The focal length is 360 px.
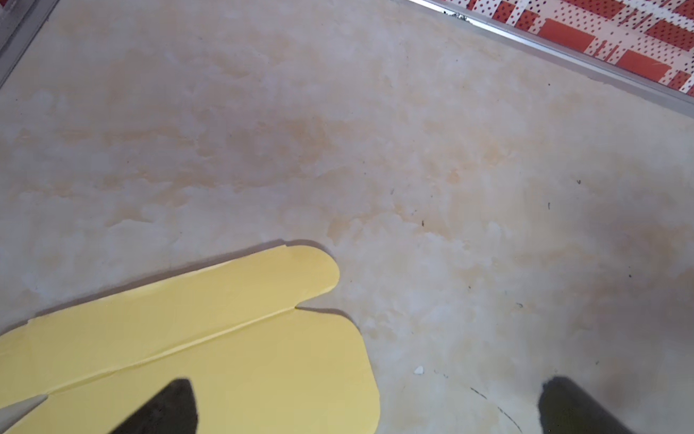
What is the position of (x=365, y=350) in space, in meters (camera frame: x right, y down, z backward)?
(0.014, 0.086, -0.254)

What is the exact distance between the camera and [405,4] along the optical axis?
0.359 metres

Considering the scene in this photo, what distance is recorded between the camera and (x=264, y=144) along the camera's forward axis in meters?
0.283

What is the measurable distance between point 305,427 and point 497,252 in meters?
0.190

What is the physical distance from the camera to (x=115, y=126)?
0.265m

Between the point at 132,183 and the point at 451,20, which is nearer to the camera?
the point at 132,183

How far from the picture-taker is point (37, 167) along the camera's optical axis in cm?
24.8

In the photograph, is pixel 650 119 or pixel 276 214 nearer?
pixel 276 214

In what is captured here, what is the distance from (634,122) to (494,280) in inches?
10.40

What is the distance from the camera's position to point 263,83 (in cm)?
29.9

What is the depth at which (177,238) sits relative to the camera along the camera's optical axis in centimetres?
25.2

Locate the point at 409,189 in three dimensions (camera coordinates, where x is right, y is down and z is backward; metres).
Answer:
(0.054, -0.023, -0.298)

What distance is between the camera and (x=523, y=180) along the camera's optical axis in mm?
324

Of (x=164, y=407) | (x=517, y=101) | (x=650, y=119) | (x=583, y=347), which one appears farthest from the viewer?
(x=650, y=119)

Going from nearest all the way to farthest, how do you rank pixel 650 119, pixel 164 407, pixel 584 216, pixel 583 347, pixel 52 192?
pixel 164 407 < pixel 52 192 < pixel 583 347 < pixel 584 216 < pixel 650 119

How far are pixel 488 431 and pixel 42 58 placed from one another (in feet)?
1.329

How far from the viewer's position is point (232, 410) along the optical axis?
230 millimetres

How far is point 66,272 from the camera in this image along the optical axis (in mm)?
234

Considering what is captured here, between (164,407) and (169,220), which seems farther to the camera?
(169,220)

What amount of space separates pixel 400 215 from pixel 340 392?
0.128 m

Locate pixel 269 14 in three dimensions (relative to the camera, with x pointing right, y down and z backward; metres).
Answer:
(-0.069, -0.171, -0.319)

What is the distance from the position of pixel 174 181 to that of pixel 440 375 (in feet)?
0.752

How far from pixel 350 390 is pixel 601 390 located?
0.205 m
